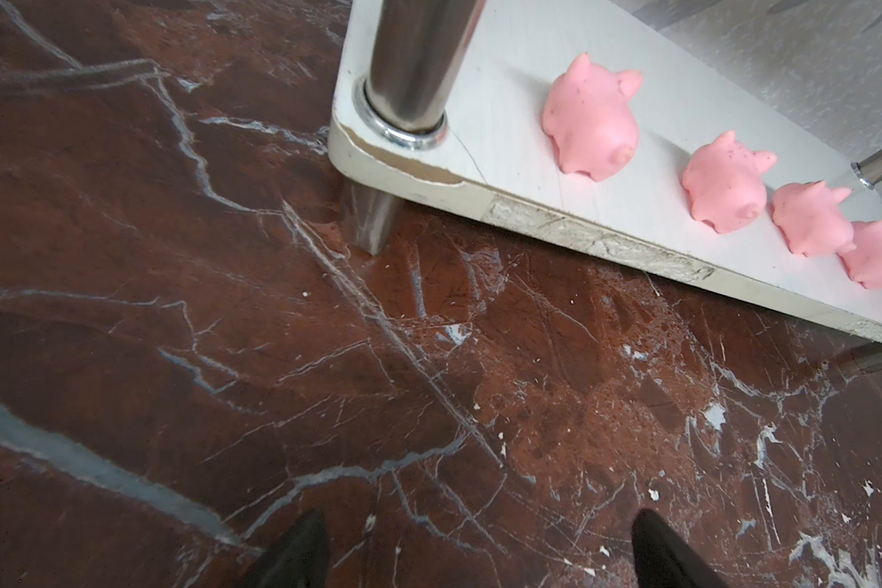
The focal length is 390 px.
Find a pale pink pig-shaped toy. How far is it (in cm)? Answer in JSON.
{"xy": [591, 126], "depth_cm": 13.9}
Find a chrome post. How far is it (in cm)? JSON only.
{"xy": [434, 2], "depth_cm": 9.3}
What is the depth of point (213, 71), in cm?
17.9
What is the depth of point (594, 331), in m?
0.221
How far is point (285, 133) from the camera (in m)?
0.183
